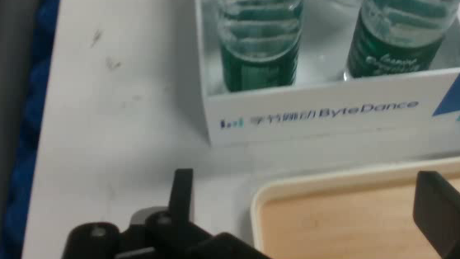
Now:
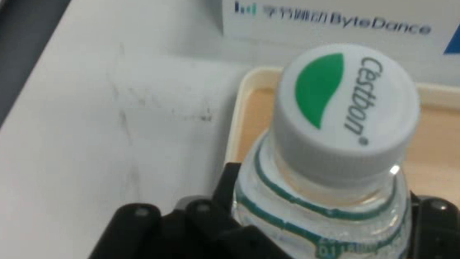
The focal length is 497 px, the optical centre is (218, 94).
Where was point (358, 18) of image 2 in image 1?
[346, 108]
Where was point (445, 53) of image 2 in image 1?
[434, 115]
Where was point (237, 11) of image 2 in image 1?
[223, 127]
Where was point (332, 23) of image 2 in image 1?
[321, 116]
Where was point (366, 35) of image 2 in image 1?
[356, 118]
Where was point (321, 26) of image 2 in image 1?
[311, 120]
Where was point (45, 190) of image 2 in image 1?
out of view
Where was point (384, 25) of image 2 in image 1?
[373, 108]
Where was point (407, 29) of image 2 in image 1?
[395, 106]
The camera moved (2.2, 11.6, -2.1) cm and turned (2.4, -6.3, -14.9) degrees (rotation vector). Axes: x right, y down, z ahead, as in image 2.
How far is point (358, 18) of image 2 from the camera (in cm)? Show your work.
Same point in image 1: (346, 108)
Lens distortion: small
With the camera's turn undone = (346, 108) rotated by (-2.4, 6.3, 14.9) degrees = (395, 170)
Disparity in y = 170 - 18 = 152 px
Pixels from centre = 170 - 94 = 76 px
Depth = (focal length · move down - pixels from centre · move ahead) / disparity = (497 · 11.6 - 76 · (-2.1)) / 152 = (5765.2 - (-159.6)) / 152 = 5924.8 / 152 = 39.0 cm
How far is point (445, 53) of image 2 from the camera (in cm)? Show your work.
Same point in image 1: (434, 115)
Lens distortion: small
With the camera's turn undone = (434, 115) rotated by (-2.4, 6.3, 14.9) degrees = (487, 203)
Disparity in y = 203 - 53 = 150 px
Pixels from centre = 203 - 94 = 109 px
Depth = (focal length · move down - pixels from centre · move ahead) / disparity = (497 · 11.6 - 109 · (-2.1)) / 150 = (5765.2 - (-228.9)) / 150 = 5994.1 / 150 = 40.0 cm
